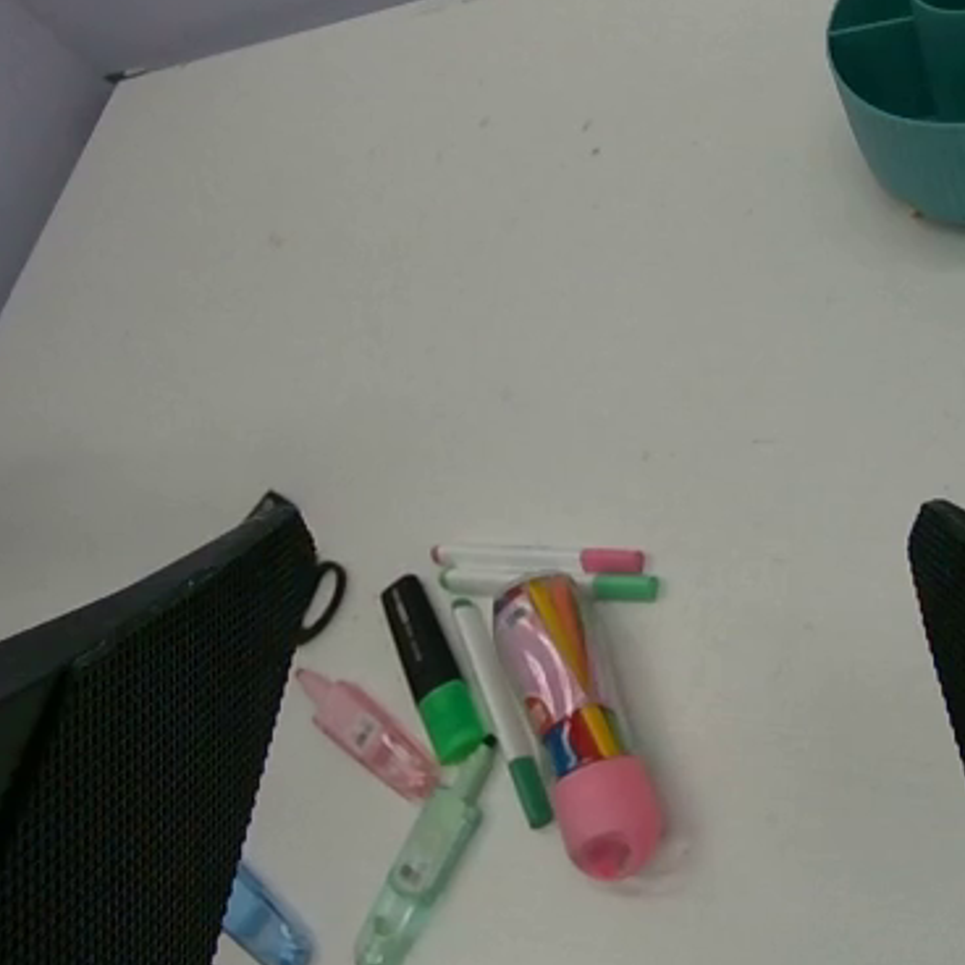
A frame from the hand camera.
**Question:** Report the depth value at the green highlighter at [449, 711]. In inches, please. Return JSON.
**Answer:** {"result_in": 19.6}

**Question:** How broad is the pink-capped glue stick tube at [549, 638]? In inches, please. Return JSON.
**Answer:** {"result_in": 1.4}

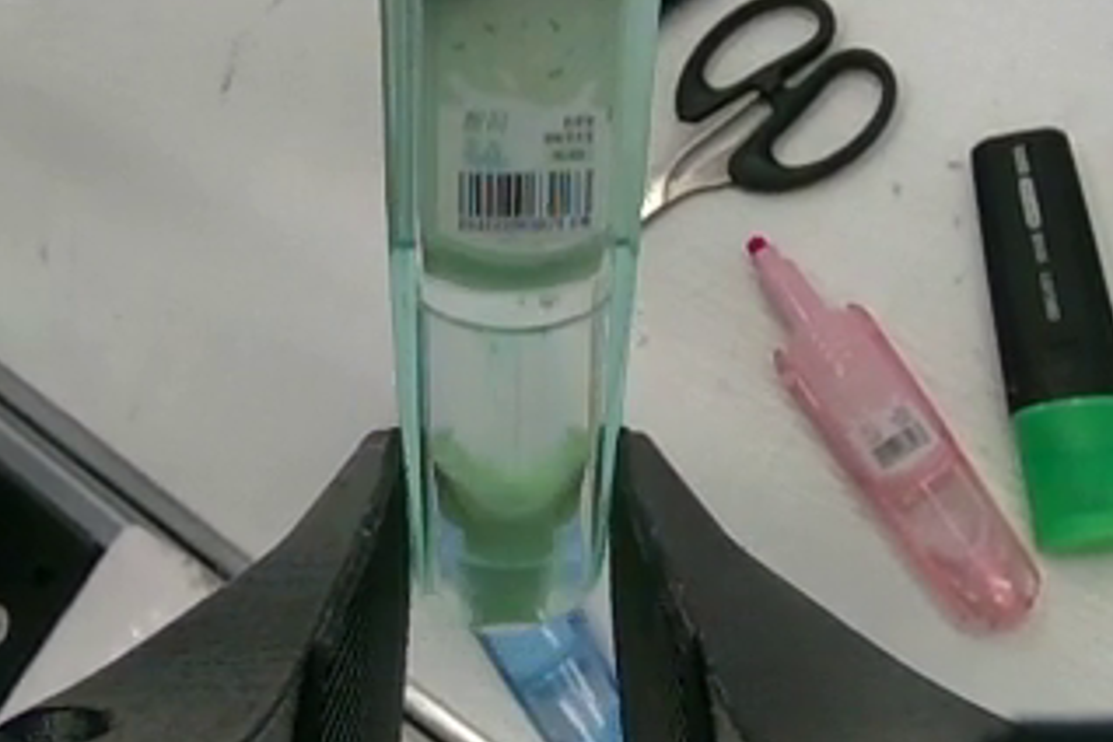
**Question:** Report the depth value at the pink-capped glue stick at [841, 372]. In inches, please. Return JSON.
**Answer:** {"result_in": 13.1}

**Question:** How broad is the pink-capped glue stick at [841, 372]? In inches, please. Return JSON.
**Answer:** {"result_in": 1.0}

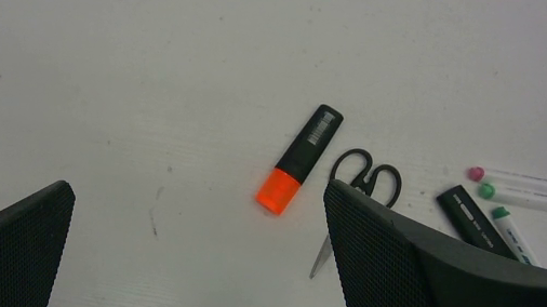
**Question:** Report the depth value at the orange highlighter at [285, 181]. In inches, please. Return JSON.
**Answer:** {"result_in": 13.8}

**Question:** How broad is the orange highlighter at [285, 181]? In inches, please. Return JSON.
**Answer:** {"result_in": 1.0}

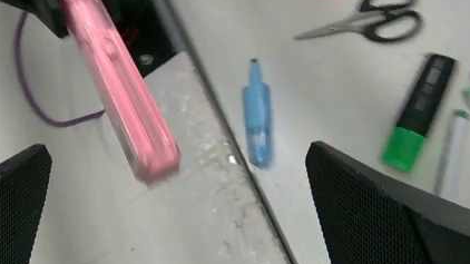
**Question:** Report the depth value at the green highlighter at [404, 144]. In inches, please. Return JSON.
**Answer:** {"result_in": 14.2}

